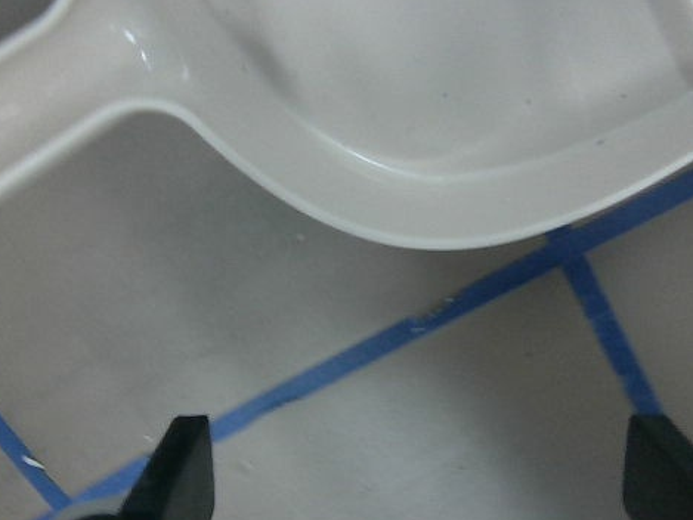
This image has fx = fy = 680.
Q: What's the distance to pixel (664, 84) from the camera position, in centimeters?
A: It's roughly 23.1 centimetres from the lens.
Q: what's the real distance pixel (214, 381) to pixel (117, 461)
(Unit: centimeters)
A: It comes to 5.5 centimetres.
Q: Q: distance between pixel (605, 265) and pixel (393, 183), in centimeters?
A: ~8.4 centimetres
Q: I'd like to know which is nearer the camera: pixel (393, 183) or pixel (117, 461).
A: Pixel (393, 183) is closer.
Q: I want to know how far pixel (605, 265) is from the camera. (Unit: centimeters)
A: About 24.9 centimetres from the camera.
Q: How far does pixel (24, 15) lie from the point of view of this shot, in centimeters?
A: Estimated at 25.2 centimetres.
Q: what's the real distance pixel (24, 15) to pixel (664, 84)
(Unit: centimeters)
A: Around 22.7 centimetres.
